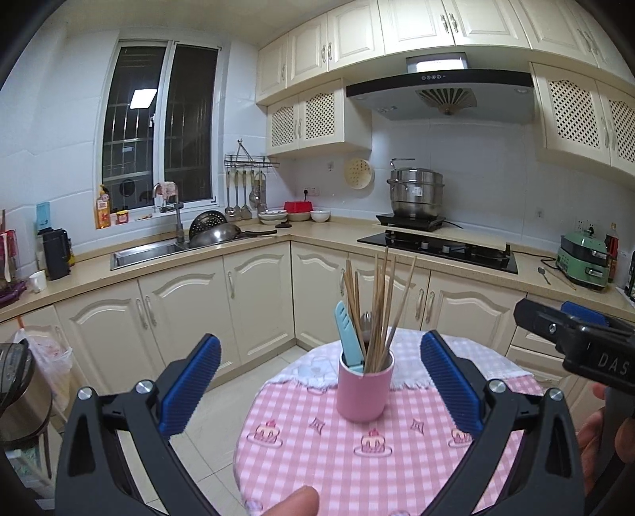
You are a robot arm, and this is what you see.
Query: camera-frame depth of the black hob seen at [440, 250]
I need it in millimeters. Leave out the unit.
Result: 957
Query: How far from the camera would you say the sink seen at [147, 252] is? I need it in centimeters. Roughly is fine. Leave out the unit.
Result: 107
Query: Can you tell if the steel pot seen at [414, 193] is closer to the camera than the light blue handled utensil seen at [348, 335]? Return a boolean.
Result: False
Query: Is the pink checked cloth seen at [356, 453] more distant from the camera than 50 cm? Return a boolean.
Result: False
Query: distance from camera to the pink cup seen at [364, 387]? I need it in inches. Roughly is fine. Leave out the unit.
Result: 12
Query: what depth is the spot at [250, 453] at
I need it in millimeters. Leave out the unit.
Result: 262
